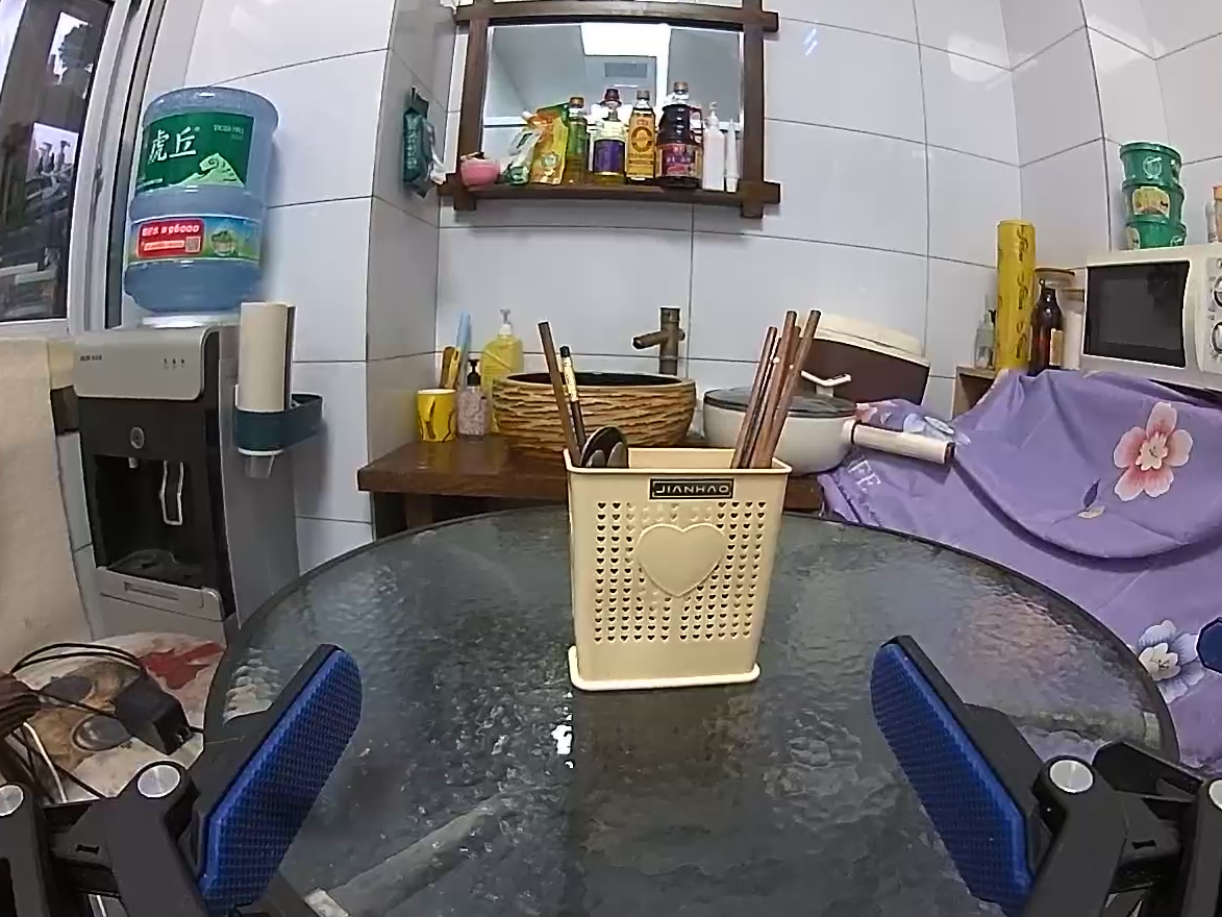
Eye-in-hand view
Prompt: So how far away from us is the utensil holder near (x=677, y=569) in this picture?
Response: 16.0 inches

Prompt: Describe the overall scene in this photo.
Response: A round table stands in a white-tiled room, with a cream holder of chopsticks and spoons on it between two blue gripper pads. Behind it are a basin with a tap, a white pan and a shelf of bottles in front of a mirror. A water dispenser is on the left, and a microwave and a purple floral cloth are on the right.

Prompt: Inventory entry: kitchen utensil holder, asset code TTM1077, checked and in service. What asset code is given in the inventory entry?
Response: TTM1077

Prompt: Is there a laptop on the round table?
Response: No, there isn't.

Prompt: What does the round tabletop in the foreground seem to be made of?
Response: It seems to be made of textured glass.

